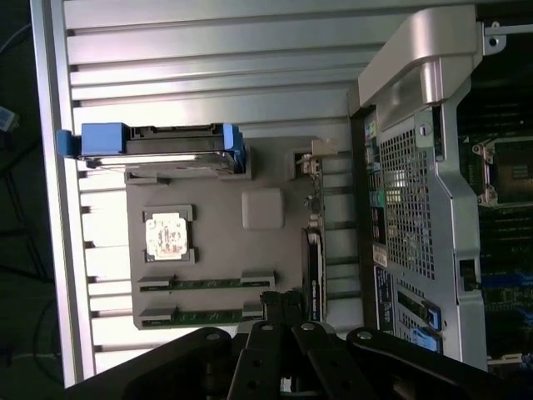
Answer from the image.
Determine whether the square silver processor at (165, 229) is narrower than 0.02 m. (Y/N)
N
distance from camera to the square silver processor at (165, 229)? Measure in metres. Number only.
0.348
